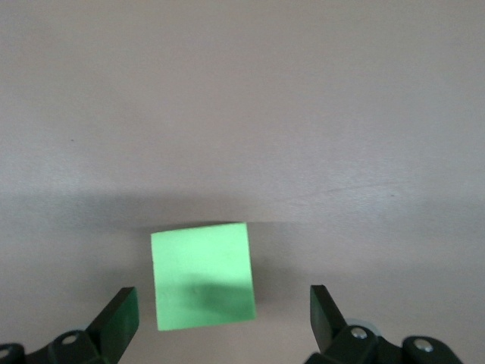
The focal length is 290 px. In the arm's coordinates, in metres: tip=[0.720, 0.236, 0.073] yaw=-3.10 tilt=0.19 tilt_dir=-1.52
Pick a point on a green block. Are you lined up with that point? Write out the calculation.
Green block: at (202, 275)
Going straight down, the gripper lands at: (226, 281)
Offset right in the image ≈ -0.015 m
Offset up in the image ≈ 0.004 m
Image right, in the arm's axes = (cos(yaw), sin(yaw)) = (cos(-3.10), sin(-3.10)) = (-0.999, -0.042)
Image up, in the arm's axes = (-sin(yaw), cos(yaw)) = (0.042, -0.999)
Move = offset right × image right + offset up × image up = -0.015 × (-0.999, -0.042) + 0.004 × (0.042, -0.999) = (0.015, -0.003) m
New position = tip + move = (0.720, 0.236) + (0.015, -0.003) = (0.735, 0.233) m
Length of the move = √(0.015² + (-0.003)²) = 0.015 m
Lined up (within 0.02 m)? 0.015 < 0.02, so yes
